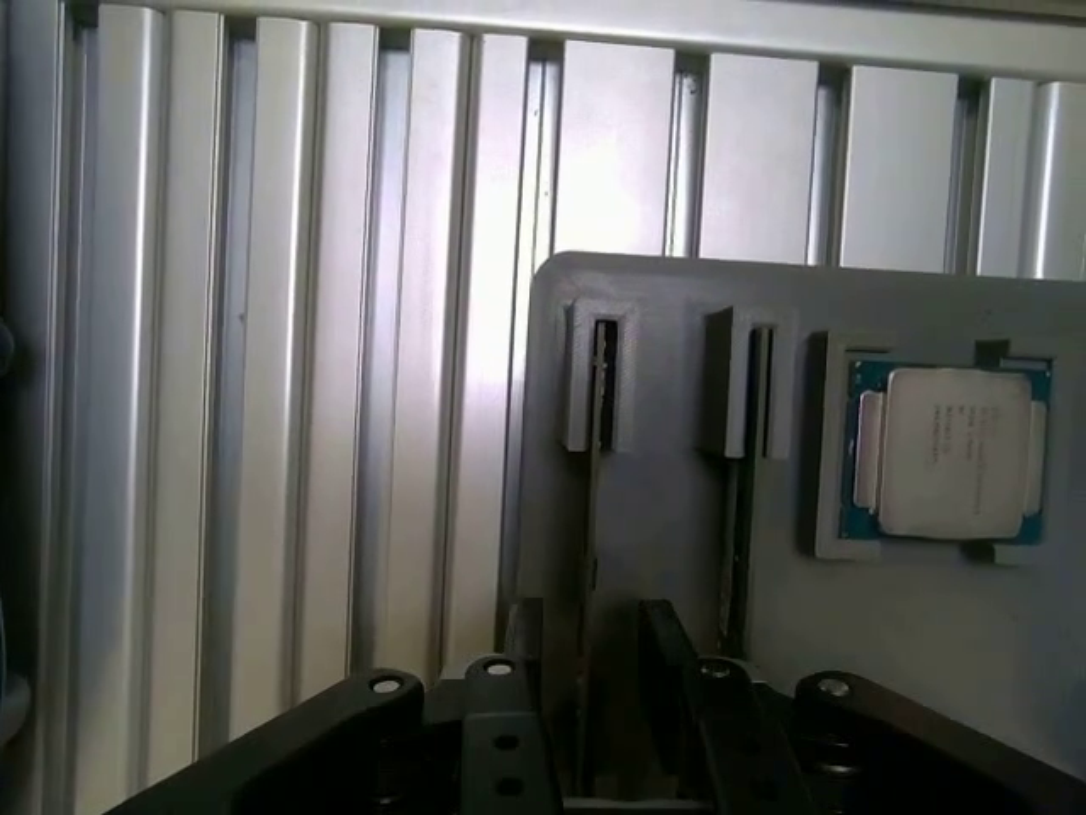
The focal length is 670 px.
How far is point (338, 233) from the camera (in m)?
0.179
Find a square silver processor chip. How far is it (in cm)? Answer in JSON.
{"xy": [956, 423], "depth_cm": 16.5}
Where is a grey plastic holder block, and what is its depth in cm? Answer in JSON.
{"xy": [981, 640], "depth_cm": 18.1}
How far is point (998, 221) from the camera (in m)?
0.186
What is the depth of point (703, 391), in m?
0.173
